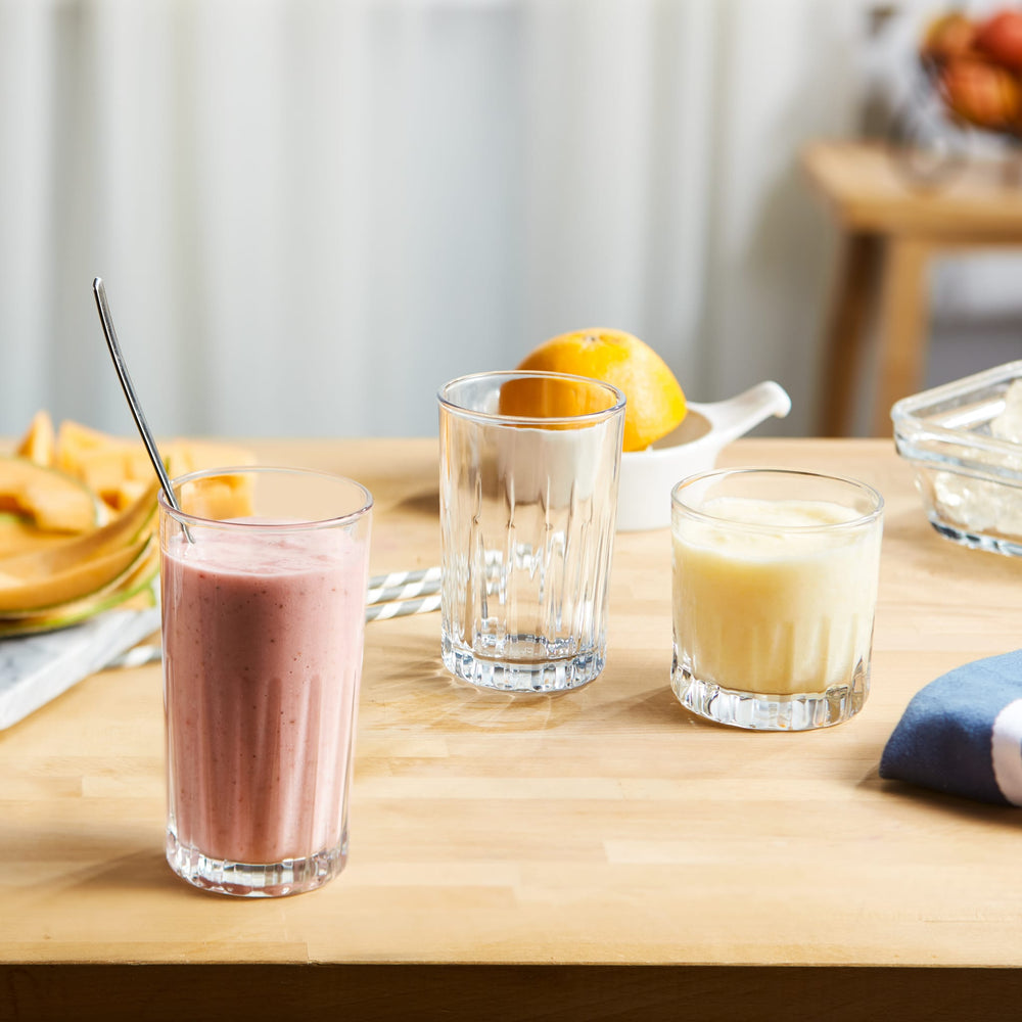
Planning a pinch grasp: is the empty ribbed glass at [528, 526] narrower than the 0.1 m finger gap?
yes
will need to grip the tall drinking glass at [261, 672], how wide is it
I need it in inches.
It measures about 2.6 in.
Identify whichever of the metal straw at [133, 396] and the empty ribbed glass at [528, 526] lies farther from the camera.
I'd go with the empty ribbed glass.
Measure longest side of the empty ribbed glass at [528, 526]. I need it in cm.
I'd say 13.5 cm.
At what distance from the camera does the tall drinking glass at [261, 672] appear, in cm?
Close to 71.4 cm.
